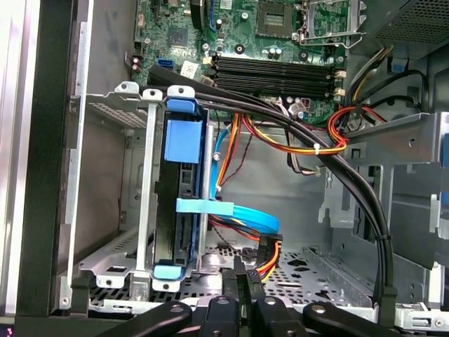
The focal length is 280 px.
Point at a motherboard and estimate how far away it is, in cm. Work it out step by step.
Location: (250, 47)
Edge pixels: (135, 46), (344, 63)
Span in pixels = √((344 − 135)² + (63 − 46)²) = 210 px
True span ≈ 24.1 cm
Distance from the camera = focal length × true span ÷ span in pixels = 280 × 24.1 ÷ 210 = 32.1 cm
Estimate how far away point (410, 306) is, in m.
0.174
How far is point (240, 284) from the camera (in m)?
0.149
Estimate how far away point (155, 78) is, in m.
0.263
